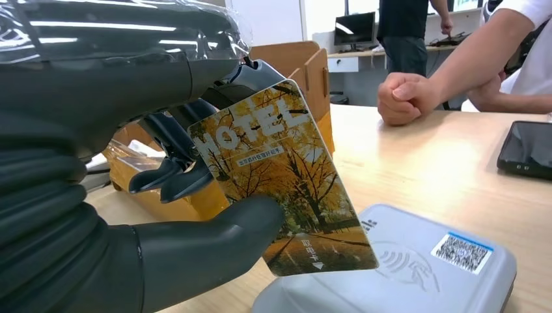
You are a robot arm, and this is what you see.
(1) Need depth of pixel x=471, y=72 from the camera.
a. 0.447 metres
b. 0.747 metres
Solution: a.
